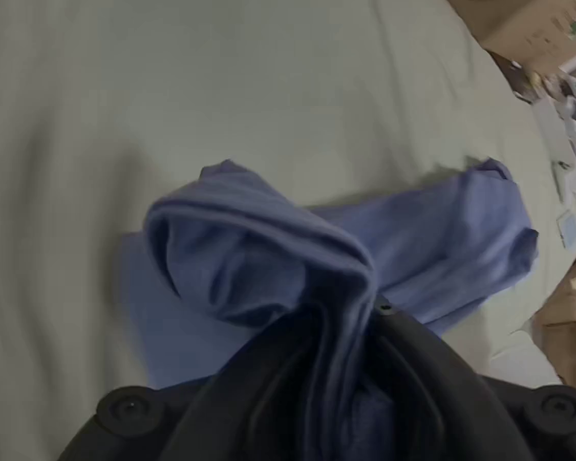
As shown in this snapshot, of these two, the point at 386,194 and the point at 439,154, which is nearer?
the point at 386,194

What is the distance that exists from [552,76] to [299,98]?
1159 millimetres

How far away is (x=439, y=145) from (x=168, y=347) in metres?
0.360

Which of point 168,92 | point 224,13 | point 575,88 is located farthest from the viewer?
point 575,88

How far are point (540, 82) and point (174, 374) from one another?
3.954 feet

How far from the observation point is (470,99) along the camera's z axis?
0.401 metres

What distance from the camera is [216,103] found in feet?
0.751

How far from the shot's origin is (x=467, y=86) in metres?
0.412

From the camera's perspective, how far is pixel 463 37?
48.9 centimetres

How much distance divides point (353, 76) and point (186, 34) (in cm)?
19.3

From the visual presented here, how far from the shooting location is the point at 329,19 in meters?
0.312

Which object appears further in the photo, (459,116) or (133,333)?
(459,116)

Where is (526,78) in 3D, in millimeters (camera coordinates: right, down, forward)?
(737, -451, 605)

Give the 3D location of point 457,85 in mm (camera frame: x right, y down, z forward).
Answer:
(287, -243, 395)

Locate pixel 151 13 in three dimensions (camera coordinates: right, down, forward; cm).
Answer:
(-15.3, -20.8, 22.3)

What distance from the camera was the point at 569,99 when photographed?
0.473 m

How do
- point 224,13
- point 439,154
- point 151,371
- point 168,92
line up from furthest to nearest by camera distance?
point 439,154 → point 224,13 → point 168,92 → point 151,371

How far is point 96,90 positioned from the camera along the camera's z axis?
192mm

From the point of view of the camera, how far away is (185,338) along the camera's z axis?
16.0 cm

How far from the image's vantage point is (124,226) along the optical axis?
0.604ft

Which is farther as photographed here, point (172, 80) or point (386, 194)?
point (386, 194)

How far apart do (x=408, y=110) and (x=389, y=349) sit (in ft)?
1.081

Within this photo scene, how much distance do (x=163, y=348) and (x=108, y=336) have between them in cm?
4.5
